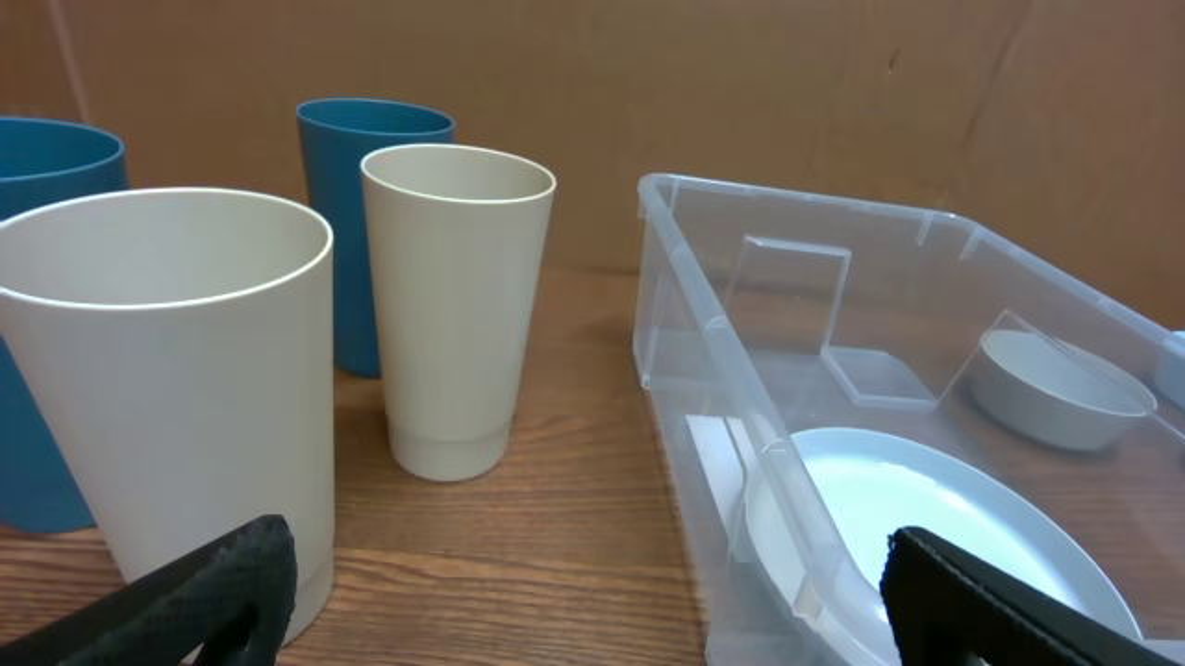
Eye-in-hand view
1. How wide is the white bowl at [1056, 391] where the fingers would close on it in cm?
about 6.8 cm
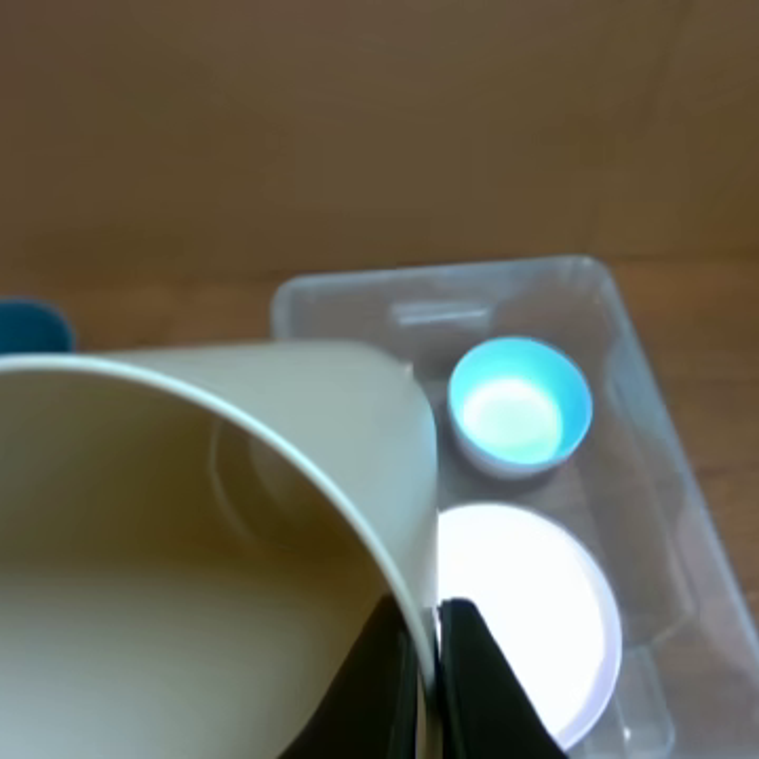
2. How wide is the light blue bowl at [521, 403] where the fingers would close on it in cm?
about 11.9 cm
